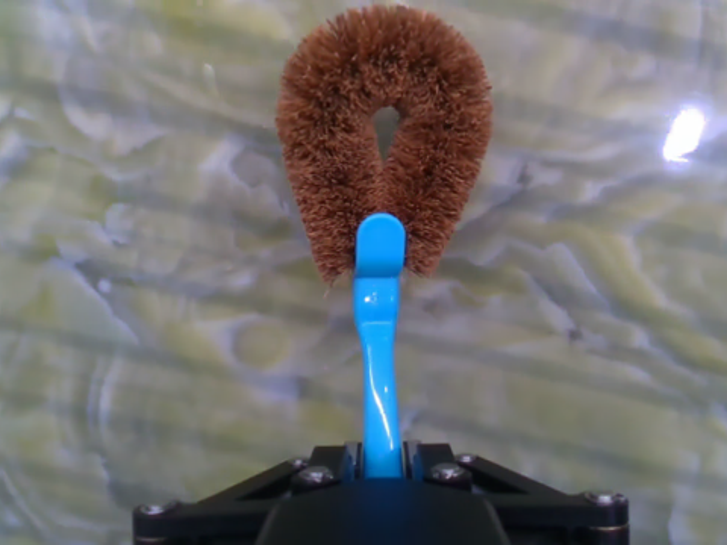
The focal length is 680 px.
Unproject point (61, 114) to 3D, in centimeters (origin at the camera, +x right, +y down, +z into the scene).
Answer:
(-13.8, -7.2, 32.1)

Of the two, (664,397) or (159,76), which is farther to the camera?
(664,397)

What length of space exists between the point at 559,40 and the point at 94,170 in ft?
0.72

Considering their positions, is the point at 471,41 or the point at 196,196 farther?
the point at 196,196

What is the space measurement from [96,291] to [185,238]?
0.05 meters

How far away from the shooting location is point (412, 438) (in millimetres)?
353

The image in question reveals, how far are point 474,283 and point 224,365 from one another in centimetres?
13.2

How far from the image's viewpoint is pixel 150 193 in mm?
327

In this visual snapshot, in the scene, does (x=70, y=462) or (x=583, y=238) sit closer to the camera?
(x=583, y=238)

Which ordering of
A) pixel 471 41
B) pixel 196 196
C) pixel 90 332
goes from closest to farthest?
1. pixel 471 41
2. pixel 196 196
3. pixel 90 332

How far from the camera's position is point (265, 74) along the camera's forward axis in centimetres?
30.8

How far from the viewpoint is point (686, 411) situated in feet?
1.11

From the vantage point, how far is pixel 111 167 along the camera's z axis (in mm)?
325

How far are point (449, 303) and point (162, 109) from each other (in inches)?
6.32

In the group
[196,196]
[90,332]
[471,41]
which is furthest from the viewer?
[90,332]

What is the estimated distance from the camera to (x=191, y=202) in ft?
1.07

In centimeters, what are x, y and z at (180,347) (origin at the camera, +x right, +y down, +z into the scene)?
(-9.1, 3.7, 34.8)

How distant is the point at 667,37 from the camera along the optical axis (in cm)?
29.0

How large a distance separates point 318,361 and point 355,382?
0.02 m

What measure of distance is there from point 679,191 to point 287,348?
201 millimetres

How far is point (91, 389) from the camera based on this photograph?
1.176ft

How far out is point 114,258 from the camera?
33.8 cm

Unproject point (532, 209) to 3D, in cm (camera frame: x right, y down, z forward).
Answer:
(7.9, -2.9, 31.5)
